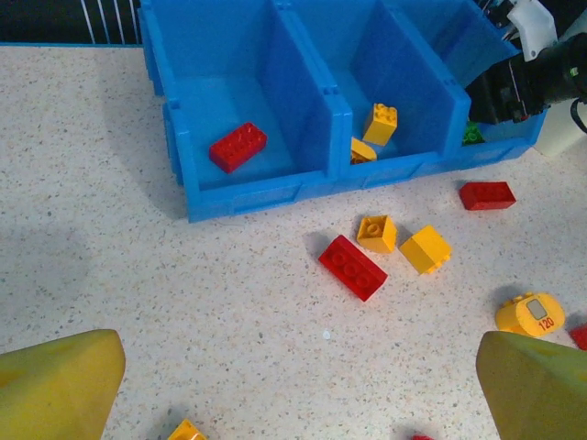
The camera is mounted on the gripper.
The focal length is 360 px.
Query: What's nearer the camera in this picture, the spot at (125,224) or the spot at (484,26)?
Result: The spot at (125,224).
Query: What's nearer the camera in this picture, the spot at (533,120) or the spot at (374,225)?
Result: The spot at (374,225).
Query: What's nearer the camera in this picture, the spot at (501,237) or the spot at (25,353)?
Result: The spot at (25,353).
